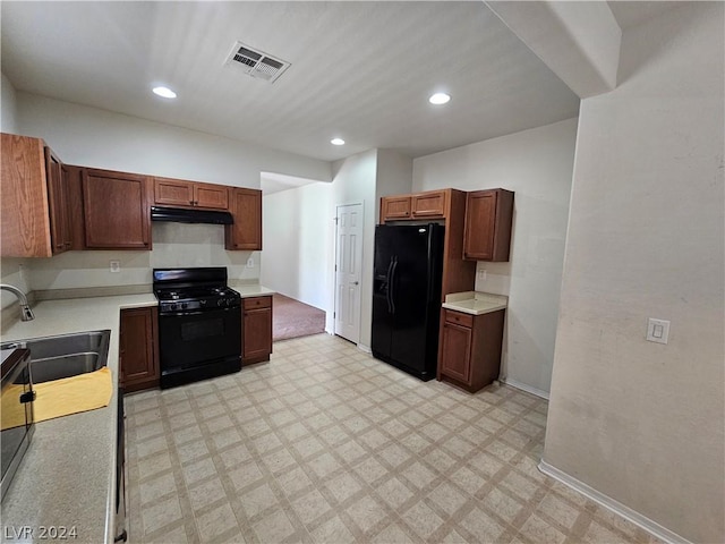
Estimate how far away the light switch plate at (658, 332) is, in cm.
167.9
